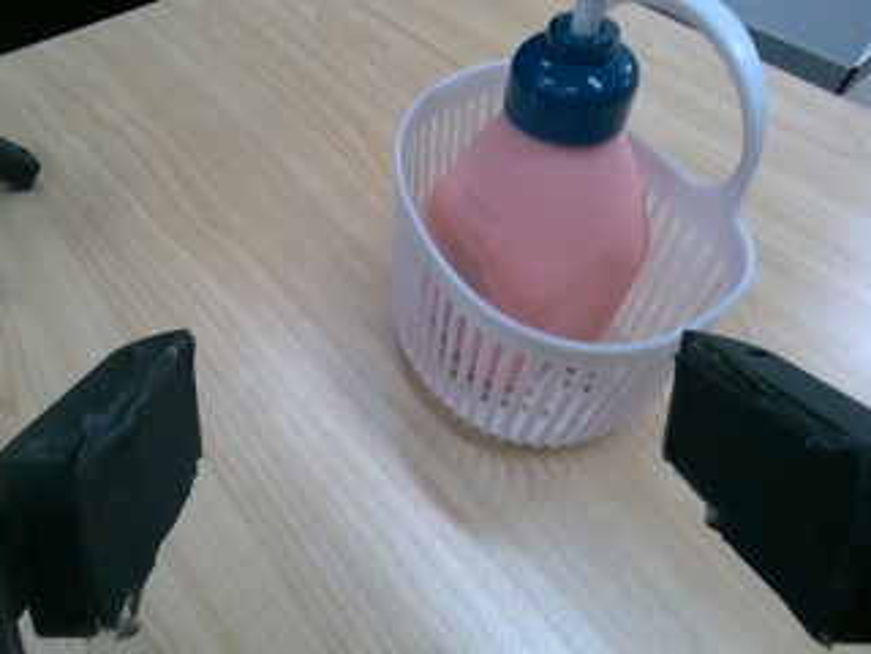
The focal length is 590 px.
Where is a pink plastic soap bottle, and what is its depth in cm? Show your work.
Location: (540, 227)
Endpoints: (491, 120), (642, 212)
Size in pixels = sqrt((642 - 491)^2 + (212 - 120)^2) = 177 px
Actual size: about 5.9 cm
Distance from the camera = focal length * actual size / size in pixels = 590 * 5.9 / 177 = 19.7 cm
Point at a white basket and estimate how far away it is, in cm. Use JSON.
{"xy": [543, 388], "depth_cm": 19.1}
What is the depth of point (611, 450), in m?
0.242
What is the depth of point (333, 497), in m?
0.233
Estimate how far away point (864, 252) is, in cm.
30.3
